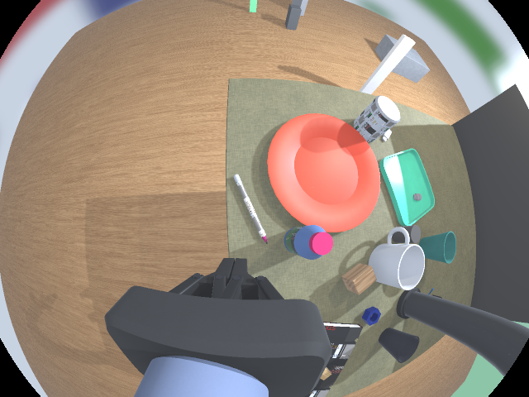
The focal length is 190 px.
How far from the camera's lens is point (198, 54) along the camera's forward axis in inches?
49.76

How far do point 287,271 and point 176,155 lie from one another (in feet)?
3.42

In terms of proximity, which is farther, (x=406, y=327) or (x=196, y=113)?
(x=196, y=113)

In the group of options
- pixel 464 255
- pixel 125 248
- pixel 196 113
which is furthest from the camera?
pixel 196 113

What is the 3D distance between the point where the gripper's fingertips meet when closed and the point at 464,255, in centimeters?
86.7

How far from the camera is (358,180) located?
381 mm

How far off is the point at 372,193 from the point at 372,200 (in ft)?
0.06

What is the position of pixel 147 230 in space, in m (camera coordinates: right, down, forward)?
(-0.715, 0.195, 0.972)

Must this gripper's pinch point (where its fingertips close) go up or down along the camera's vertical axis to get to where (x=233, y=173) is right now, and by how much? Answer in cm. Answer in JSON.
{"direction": "up", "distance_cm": 10.5}

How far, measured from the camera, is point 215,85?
1205 mm

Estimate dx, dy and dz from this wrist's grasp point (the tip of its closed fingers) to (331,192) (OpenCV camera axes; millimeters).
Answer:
(160, -68, 229)

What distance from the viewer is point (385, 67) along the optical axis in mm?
899

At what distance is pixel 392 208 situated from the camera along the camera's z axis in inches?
15.11

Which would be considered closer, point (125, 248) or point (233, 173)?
point (233, 173)

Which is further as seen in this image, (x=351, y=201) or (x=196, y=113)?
(x=196, y=113)

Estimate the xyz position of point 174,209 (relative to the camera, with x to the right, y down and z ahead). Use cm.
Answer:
(-53.2, 6.6, 101.5)

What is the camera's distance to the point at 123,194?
3.246ft

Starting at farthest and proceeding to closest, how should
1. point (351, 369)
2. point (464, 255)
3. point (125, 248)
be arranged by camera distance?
1. point (125, 248)
2. point (464, 255)
3. point (351, 369)

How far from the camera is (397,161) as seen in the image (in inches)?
16.08

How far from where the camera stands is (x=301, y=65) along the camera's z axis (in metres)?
1.34

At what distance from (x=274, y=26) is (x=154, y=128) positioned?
172.4 centimetres

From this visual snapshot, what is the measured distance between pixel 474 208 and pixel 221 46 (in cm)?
217.1

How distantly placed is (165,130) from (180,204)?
545 millimetres

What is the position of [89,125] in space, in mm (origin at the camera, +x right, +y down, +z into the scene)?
(-1559, -652, 1041)

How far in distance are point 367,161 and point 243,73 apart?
132.7cm

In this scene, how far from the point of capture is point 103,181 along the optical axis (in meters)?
0.98

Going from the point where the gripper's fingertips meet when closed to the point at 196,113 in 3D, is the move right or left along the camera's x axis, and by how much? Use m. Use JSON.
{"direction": "left", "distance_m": 0.446}
